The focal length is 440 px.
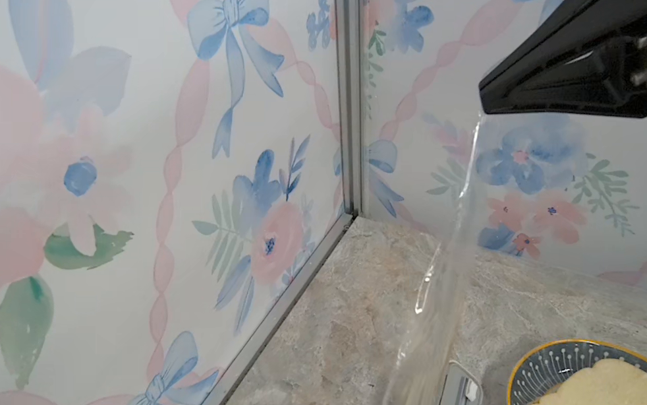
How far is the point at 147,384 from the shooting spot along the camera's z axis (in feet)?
1.565

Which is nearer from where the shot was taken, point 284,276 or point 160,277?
point 160,277

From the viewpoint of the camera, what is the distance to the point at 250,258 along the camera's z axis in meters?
0.624

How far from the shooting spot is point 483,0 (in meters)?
0.643

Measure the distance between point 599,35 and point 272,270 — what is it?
1.774 ft

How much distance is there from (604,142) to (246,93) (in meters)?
0.498

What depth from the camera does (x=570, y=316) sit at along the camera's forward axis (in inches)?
25.00

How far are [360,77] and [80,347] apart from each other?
1.873 feet

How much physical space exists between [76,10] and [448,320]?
21.95 inches

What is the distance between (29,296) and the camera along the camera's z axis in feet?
1.128

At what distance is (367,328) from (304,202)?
0.222 meters

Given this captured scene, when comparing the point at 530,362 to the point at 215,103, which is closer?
the point at 215,103

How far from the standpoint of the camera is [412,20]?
69.7 cm

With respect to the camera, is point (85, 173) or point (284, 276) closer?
point (85, 173)

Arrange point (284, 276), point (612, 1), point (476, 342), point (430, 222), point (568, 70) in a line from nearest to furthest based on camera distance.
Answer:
1. point (612, 1)
2. point (568, 70)
3. point (476, 342)
4. point (284, 276)
5. point (430, 222)

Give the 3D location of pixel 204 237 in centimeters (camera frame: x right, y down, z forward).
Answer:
(-14.6, 4.1, 52.7)

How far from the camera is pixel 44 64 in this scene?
33.2cm

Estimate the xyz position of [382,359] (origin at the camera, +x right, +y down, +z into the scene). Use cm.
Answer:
(7.9, 20.3, 59.4)

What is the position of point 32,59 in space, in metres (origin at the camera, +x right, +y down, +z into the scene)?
(-0.215, -0.097, 0.324)

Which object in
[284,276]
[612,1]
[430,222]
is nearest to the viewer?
[612,1]

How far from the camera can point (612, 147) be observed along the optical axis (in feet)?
2.140

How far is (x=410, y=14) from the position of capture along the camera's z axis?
0.695m

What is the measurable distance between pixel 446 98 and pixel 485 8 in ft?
0.420
